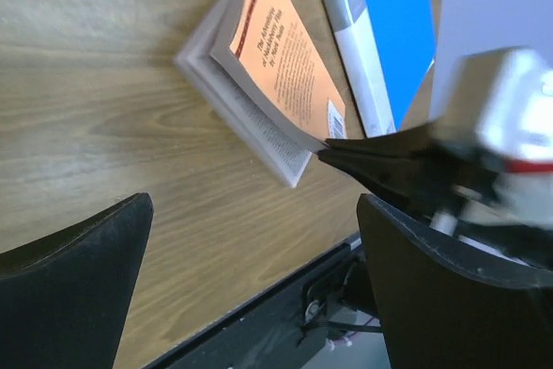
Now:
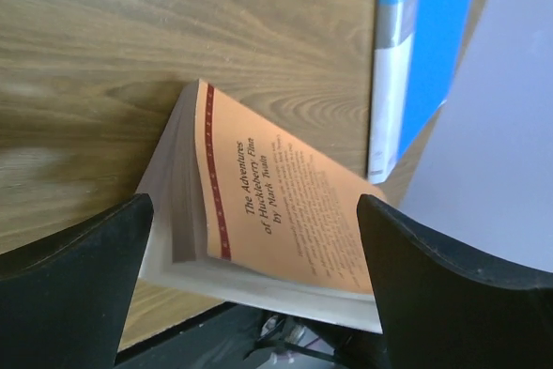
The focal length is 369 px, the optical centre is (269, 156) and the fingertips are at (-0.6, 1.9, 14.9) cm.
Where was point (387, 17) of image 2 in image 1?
[334, 1]
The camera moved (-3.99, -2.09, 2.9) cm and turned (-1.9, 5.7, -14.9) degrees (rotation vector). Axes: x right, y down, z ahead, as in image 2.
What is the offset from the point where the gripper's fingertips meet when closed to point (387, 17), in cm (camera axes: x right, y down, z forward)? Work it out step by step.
Same point in image 1: (334, 1)
Lens distortion: small
Corrected for the turn = (334, 1) rotated by (1.9, -5.7, 14.9) degrees = (337, 7)
Parallax in x = 337 - 387 = -50 px
Pixels from centre = 337 - 269 = 68 px
Depth = (focal length * move right - pixels from centre * move ahead) / parallax = (369 * (-3.99) - 68 * 2.9) / (-50) = (-1472.31 - 197.2) / (-50) = -1669.51 / (-50) = 33.4 cm
Right of the camera ~ 10.8 cm
Down from the camera ~ -12.7 cm
Offset = (right, down, depth) - fingertips = (10.8, -12.7, 33.4) - (-0.6, 1.9, 14.9) = (11.4, -14.6, 18.5) cm
Would closing now pinch that exact spot? no
